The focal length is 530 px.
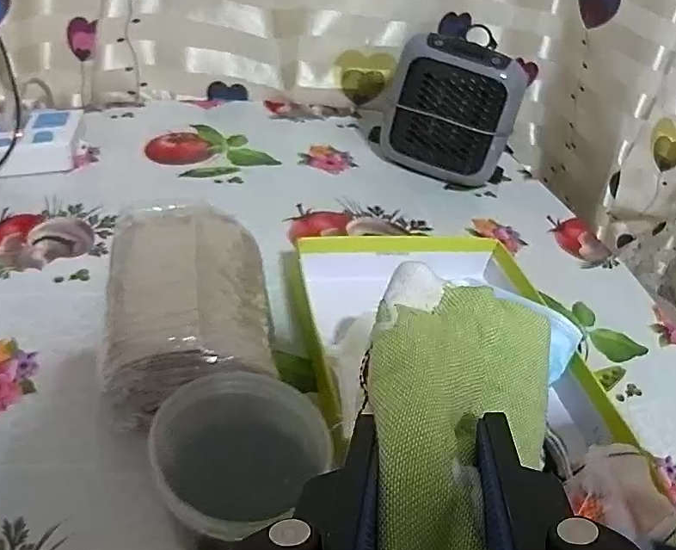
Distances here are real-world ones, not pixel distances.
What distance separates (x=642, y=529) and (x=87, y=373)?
28.9 centimetres

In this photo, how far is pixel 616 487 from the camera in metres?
0.204

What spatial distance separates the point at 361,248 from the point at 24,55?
42.4 cm

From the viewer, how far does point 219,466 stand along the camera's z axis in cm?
18.2

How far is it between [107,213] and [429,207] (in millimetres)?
274

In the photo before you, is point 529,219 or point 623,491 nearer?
point 623,491

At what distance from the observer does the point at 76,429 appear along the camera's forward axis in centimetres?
24.1

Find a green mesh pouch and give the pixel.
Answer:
[456,361]

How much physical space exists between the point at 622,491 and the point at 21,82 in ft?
2.041

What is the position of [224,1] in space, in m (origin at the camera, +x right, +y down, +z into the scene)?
(-0.122, -0.269, 0.469)

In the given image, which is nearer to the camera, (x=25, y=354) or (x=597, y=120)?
(x=25, y=354)

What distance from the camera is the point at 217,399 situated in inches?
7.95

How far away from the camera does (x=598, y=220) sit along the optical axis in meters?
0.614

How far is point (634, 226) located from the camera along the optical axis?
735mm

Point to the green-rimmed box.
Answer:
[395,245]

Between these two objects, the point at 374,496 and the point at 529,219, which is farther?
the point at 529,219

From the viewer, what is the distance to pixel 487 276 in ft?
1.257

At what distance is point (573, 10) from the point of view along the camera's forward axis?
0.532 m

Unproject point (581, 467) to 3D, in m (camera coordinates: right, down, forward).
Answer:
(0.115, 0.093, 0.223)
